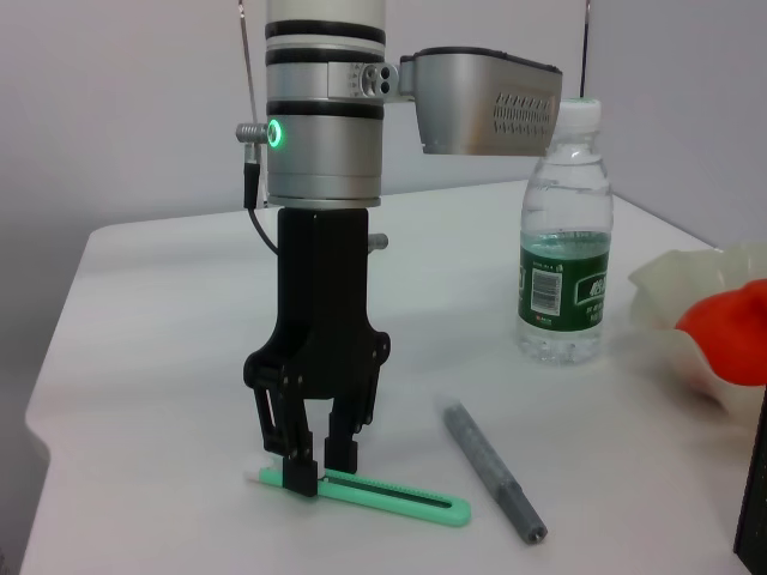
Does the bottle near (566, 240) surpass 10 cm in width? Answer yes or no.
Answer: no
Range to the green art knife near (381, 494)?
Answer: 0.388 m
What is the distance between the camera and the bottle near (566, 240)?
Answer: 0.480 m
